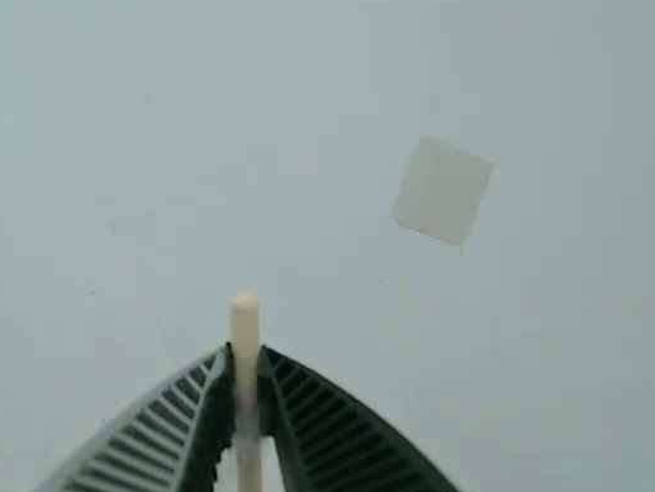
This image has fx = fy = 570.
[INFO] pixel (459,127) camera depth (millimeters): 354
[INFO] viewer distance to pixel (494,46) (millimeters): 352
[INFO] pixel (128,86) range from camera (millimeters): 297
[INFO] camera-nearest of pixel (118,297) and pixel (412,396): pixel (118,297)
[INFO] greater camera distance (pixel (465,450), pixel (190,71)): pixel (465,450)
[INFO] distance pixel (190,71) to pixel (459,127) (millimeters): 162
